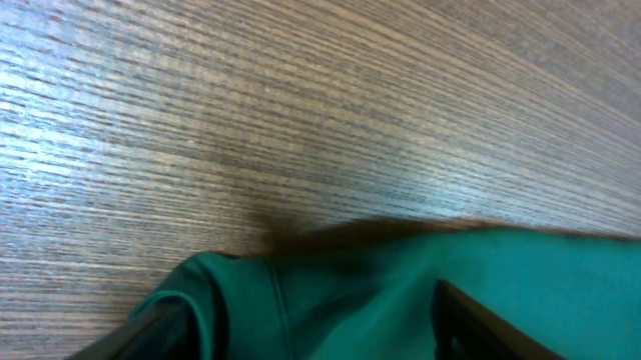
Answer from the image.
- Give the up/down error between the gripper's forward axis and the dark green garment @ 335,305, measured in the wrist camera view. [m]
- Down 0.018 metres
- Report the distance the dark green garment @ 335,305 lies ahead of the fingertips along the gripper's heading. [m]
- 0.012 metres
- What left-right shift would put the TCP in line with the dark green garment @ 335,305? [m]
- Right 0.006 metres
